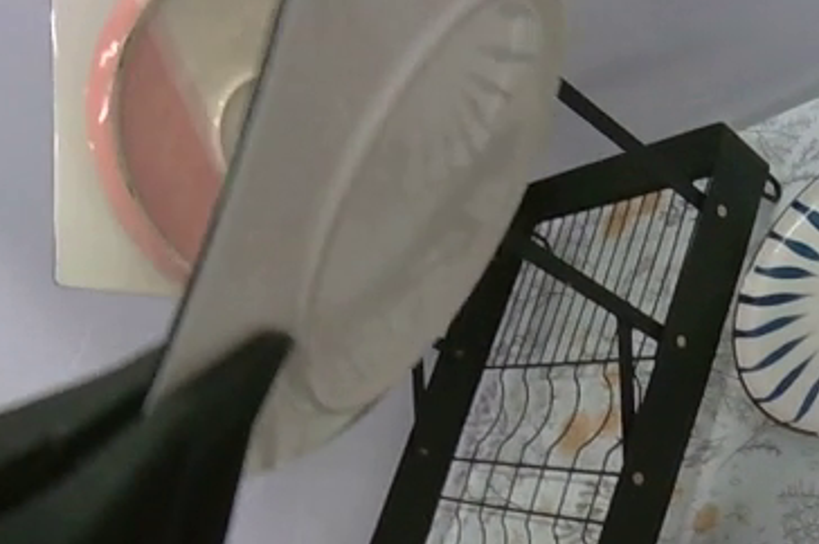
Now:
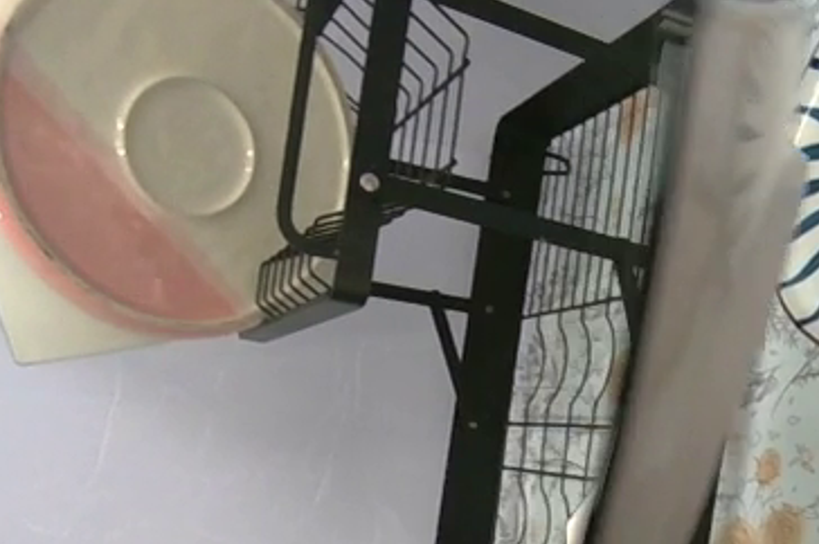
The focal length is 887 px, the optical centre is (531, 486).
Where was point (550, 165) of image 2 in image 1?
[534, 243]
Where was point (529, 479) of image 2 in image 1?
[467, 510]
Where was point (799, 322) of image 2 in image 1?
[756, 400]
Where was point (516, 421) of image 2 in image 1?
[462, 457]
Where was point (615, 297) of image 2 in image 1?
[586, 361]
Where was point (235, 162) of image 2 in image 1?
hidden
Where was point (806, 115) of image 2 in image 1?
[781, 243]
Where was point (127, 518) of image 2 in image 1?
hidden
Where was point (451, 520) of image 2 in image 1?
[387, 534]
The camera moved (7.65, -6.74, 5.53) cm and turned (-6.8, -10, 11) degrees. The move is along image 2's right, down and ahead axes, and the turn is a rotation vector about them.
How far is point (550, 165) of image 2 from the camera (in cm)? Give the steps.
Same point in image 1: (534, 243)
Lens distortion: small
With the camera's turn undone = (534, 243) rotated by (6.8, 10, -11) degrees = (633, 111)
Disparity in x = 633 − 550 = 83 px
Pixels from centre = 633 − 531 = 102 px
Depth = (focal length × move right − pixels from centre × move ahead) ÷ disparity = (887 × 7.65 − 102 × 5.53) ÷ 83 = (6785.55 − 564.06) ÷ 83 = 6221.49 ÷ 83 = 75.0 cm
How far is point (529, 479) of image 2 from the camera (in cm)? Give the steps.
Same point in image 1: (467, 510)
Lens distortion: small
With the camera's turn undone = (467, 510) rotated by (6.8, 10, -11) degrees = (617, 402)
Disparity in x = 617 − 529 = 88 px
Pixels from centre = 617 − 531 = 86 px
Depth = (focal length × move right − pixels from centre × move ahead) ÷ disparity = (887 × 7.65 − 86 × 5.53) ÷ 88 = (6785.55 − 475.58) ÷ 88 = 6309.97 ÷ 88 = 71.7 cm
